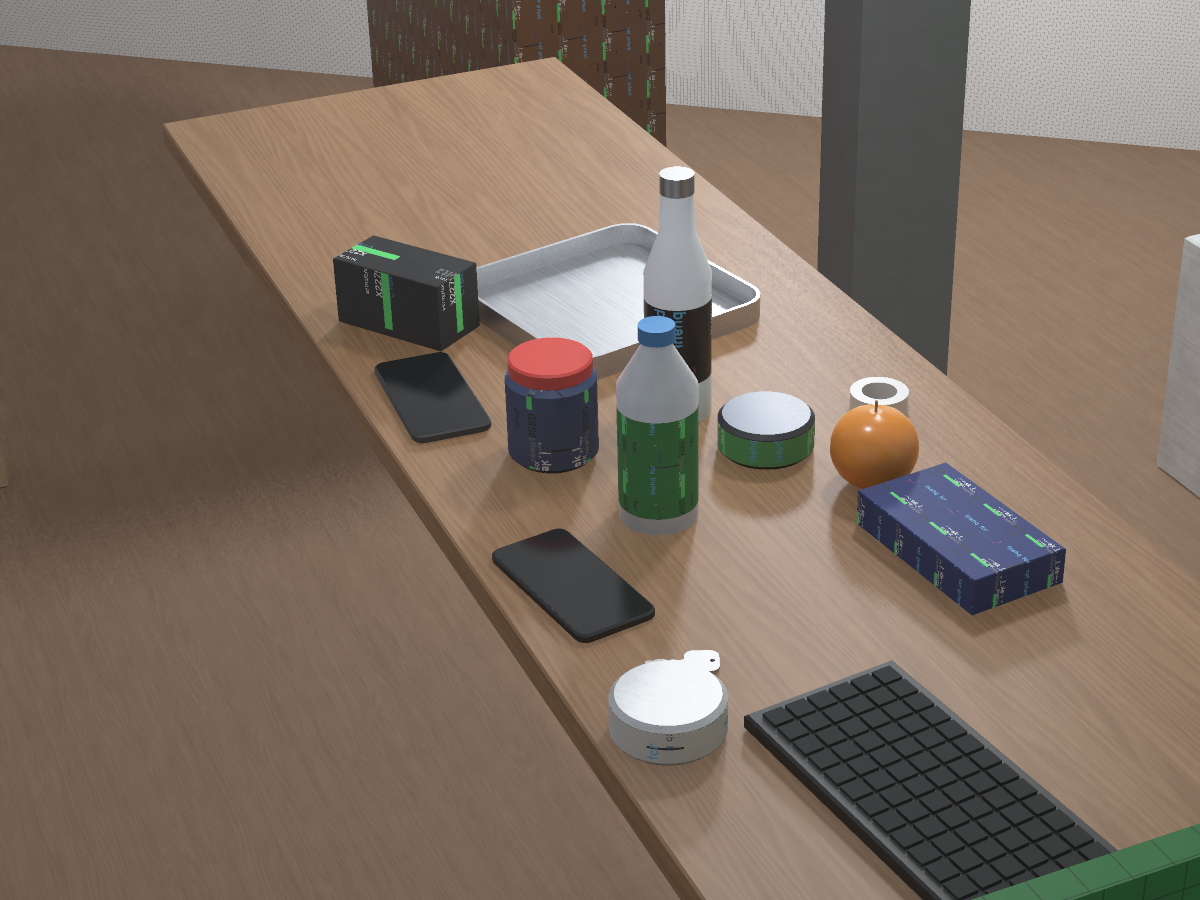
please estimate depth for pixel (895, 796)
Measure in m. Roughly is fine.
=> 1.4 metres
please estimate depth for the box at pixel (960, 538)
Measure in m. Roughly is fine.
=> 1.7 metres
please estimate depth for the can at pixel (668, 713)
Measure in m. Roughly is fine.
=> 1.5 metres
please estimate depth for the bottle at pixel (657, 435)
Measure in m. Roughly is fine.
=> 1.7 metres
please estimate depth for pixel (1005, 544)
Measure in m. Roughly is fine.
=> 1.7 metres
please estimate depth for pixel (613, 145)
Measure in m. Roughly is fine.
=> 2.5 metres
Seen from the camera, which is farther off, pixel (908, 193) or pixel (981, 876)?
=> pixel (908, 193)
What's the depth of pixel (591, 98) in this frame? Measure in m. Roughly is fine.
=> 2.6 metres
